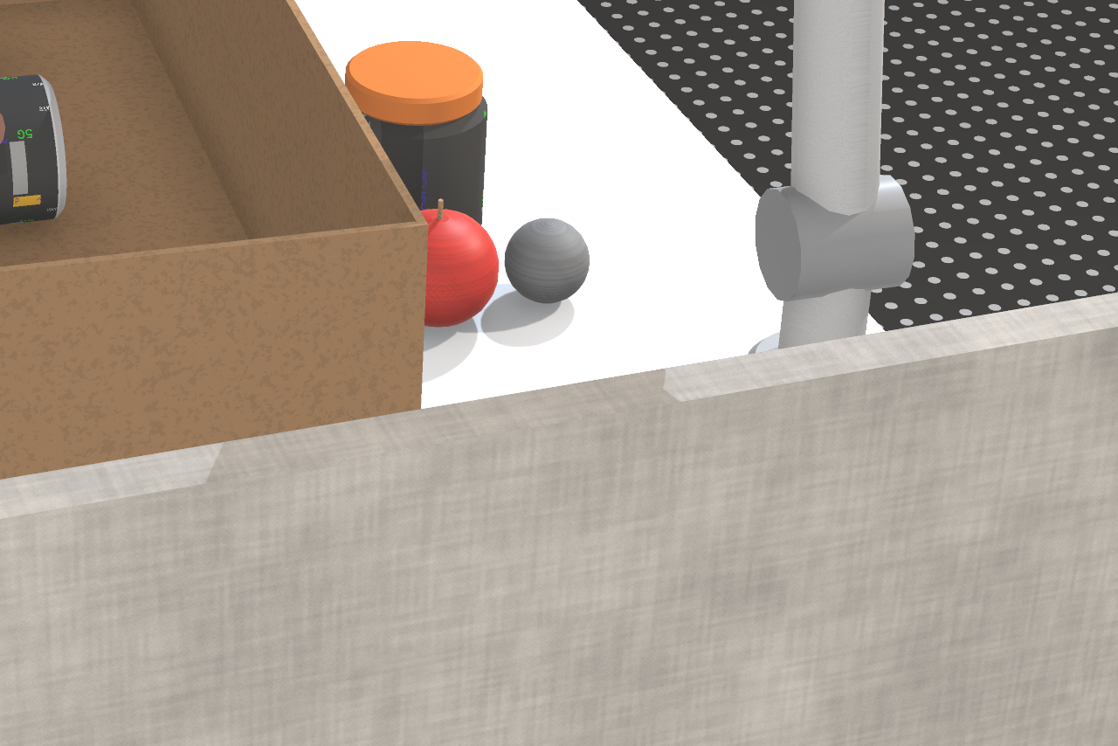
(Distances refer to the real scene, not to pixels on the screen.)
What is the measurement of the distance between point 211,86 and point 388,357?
380mm

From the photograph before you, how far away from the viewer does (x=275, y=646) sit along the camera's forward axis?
957 millimetres

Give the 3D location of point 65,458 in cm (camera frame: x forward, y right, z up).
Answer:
(126.4, -20.2, -3.5)

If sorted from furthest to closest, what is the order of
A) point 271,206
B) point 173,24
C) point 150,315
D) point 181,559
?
point 173,24 → point 271,206 → point 150,315 → point 181,559

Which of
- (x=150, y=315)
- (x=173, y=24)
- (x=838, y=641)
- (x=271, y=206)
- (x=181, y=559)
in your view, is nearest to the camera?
(x=181, y=559)

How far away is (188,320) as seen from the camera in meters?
1.249

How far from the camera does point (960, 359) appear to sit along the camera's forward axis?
3.298 feet

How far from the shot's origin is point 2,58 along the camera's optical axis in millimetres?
1742

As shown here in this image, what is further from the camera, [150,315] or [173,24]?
[173,24]

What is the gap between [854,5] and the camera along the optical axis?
1.356 m

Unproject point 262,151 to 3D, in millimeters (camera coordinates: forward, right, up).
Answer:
(1525, -147, 110)

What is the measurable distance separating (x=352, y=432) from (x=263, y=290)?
1.048 ft

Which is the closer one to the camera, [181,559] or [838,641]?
[181,559]

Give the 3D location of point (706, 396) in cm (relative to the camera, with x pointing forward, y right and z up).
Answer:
(97.3, 4.6, -0.7)

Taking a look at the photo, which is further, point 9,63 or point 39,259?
point 9,63

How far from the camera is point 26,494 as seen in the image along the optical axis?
904mm

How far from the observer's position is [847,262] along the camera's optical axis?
1.392 metres

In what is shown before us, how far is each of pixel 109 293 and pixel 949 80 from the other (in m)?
2.741

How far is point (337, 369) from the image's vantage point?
1.284 metres

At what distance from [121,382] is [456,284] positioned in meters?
0.274

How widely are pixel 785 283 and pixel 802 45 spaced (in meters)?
0.110

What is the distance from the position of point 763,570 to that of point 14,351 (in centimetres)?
36.2

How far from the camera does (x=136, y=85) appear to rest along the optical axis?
1.723 metres
